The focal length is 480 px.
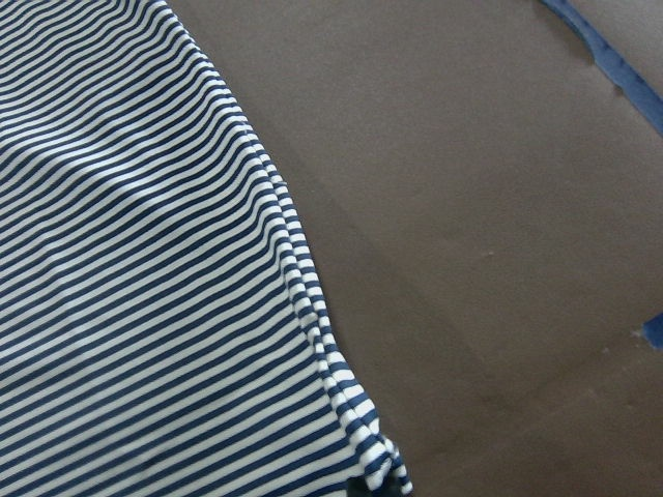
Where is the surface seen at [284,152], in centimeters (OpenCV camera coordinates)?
(-2.2, -4.3, 22.1)

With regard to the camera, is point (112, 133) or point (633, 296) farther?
point (112, 133)

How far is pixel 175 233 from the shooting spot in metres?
0.218

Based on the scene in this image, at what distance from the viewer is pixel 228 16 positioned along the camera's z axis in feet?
0.808

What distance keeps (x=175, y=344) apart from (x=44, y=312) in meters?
0.070

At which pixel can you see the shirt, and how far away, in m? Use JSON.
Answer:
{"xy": [136, 291], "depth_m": 0.216}

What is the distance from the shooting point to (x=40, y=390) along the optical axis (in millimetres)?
211

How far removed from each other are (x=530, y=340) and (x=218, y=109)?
0.557 feet

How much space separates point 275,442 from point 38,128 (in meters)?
0.199

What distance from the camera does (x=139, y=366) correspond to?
0.205 m

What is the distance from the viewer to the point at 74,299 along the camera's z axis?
0.220m

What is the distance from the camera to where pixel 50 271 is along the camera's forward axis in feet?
0.743

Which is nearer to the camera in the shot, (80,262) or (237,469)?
(237,469)

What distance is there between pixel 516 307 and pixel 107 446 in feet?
0.577

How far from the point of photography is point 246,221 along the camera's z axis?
0.212 meters

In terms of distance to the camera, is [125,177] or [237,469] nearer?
[237,469]

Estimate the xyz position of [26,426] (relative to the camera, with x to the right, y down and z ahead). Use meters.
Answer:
(-0.133, 0.078, 0.208)

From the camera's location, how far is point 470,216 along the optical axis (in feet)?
0.649
